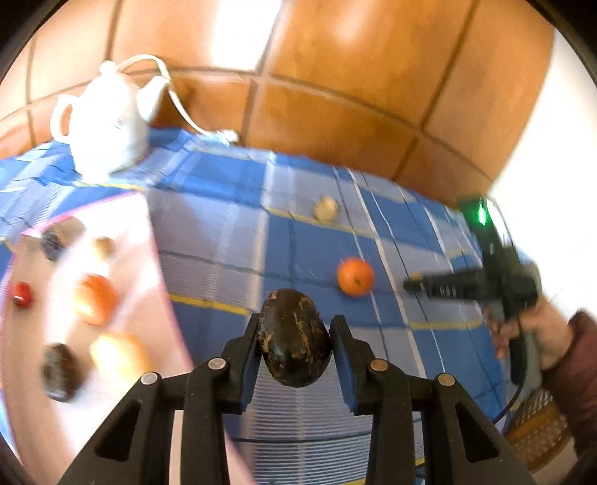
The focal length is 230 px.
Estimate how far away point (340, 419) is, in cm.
14.8
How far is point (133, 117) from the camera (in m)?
0.235
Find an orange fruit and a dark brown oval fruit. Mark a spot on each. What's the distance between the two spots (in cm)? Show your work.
Orange fruit: at (355, 275), depth ≈ 22.6 cm
Dark brown oval fruit: at (295, 344), depth ≈ 8.9 cm
Difference across the image ≈ 6.3 cm
Depth difference = 22.6 - 8.9 = 13.7 cm
Total distance = sqrt(difference across the image^2 + depth difference^2) = sqrt(6.3^2 + 13.7^2) = 15.1 cm
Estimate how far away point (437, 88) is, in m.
0.344
